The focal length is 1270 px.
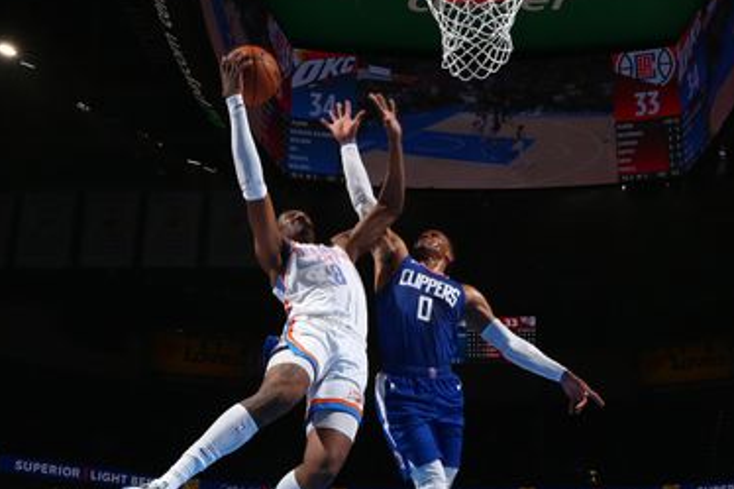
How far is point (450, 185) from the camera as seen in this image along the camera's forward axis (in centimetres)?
1507

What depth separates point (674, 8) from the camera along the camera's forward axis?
14.0 metres

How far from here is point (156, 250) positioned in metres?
26.0

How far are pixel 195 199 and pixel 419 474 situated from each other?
2029cm

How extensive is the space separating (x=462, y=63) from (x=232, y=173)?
11.8 meters

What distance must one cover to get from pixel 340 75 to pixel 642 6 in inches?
136

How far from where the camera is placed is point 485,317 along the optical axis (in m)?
6.87

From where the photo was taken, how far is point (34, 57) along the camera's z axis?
835 inches

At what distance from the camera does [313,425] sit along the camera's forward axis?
20.3 ft

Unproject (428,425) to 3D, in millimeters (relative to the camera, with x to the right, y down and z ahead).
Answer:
(317, 927, 6488)

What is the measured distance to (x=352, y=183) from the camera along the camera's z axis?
688 centimetres

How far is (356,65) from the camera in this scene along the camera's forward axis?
14.5m

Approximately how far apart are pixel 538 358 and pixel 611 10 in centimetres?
787

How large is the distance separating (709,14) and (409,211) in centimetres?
1578

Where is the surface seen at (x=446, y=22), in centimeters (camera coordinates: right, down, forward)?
(74, -205, 1183)

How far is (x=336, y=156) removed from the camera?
14749 millimetres

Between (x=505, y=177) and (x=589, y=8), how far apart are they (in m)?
2.35

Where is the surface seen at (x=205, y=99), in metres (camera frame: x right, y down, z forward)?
(-1.81, -1.63, 14.64)
